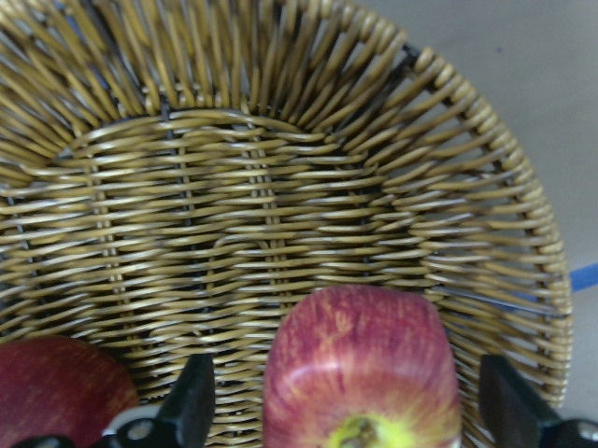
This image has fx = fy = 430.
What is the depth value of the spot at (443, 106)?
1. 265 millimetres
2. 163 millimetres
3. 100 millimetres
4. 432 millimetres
2.

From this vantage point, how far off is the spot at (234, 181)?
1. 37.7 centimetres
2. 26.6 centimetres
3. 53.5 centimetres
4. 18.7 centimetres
4.

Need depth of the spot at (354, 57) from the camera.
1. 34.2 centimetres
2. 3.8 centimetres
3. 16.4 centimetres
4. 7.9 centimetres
3.

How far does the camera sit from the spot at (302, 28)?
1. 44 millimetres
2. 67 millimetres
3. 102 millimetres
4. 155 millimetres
4.

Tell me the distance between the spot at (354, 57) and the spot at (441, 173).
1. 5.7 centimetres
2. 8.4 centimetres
1.

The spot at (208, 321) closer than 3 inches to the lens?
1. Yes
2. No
2.

